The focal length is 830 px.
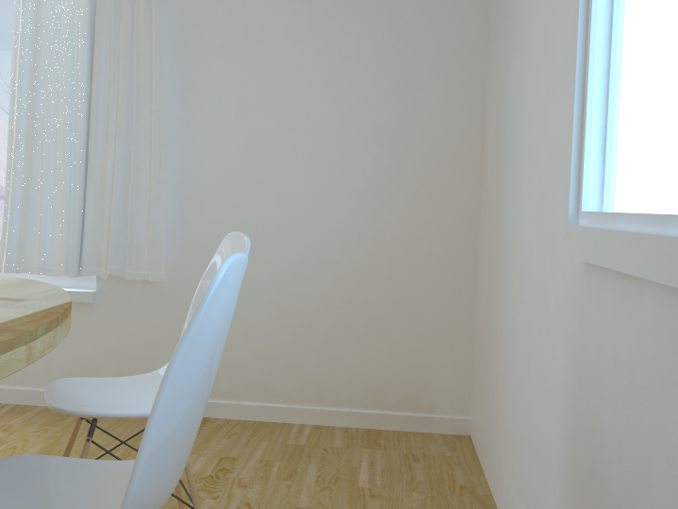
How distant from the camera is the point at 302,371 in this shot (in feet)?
12.2

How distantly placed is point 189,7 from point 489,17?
51.7 inches

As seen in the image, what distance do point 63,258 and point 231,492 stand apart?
139 cm

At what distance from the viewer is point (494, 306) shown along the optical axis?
3.09m

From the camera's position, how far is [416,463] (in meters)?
3.27

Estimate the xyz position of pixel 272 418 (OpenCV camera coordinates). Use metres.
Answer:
(-0.30, 0.73, 3.74)

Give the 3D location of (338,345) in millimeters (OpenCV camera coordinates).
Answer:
(-6, 400, 3713)

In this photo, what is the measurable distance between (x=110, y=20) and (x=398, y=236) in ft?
5.20

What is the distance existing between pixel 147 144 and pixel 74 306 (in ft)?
2.70

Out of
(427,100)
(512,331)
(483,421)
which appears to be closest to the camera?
(512,331)

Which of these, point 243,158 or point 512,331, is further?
point 243,158

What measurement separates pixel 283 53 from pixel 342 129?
0.43 m

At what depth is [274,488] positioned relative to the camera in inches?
114

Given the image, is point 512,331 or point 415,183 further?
point 415,183

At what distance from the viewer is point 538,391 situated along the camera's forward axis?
2.20 metres

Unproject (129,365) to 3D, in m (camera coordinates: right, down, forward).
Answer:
(-0.95, 0.51, 3.77)

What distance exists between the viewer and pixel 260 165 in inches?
145

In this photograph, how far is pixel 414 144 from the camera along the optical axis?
364 cm

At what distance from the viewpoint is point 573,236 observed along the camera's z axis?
1657 mm

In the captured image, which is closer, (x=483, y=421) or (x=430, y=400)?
(x=483, y=421)

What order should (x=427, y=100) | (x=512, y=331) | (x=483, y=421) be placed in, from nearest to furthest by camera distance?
1. (x=512, y=331)
2. (x=483, y=421)
3. (x=427, y=100)

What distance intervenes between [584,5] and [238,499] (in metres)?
1.88

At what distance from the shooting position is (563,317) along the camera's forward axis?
1.95 meters
